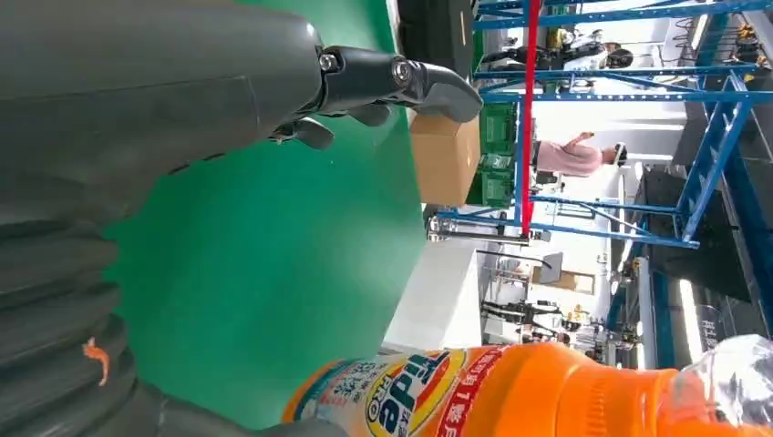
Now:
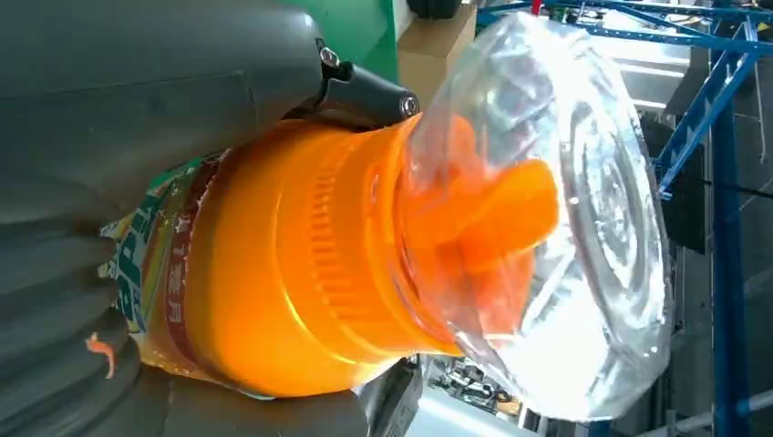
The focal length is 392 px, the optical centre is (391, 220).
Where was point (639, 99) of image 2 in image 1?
[644, 153]
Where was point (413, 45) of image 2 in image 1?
[423, 129]
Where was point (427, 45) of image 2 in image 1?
[437, 126]
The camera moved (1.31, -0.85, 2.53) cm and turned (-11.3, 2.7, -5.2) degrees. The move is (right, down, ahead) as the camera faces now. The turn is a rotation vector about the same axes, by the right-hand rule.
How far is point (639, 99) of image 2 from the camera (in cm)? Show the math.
Match in image 1: (644, 153)
Lens distortion: small
With the camera's turn undone = (644, 153) rotated by (11.3, -2.7, 5.2) degrees = (639, 96)
Shift in y = 96 − 99 = -3 px, too small to triangulate
Depth ≈ 484.1 cm
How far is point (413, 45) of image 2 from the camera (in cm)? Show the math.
Match in image 1: (423, 129)
Lens distortion: small
With the camera's turn undone = (423, 129) rotated by (11.3, -2.7, 5.2) degrees = (418, 46)
Shift in x = 418 − 413 = 5 px, too small to triangulate
Depth ≈ 79.7 cm
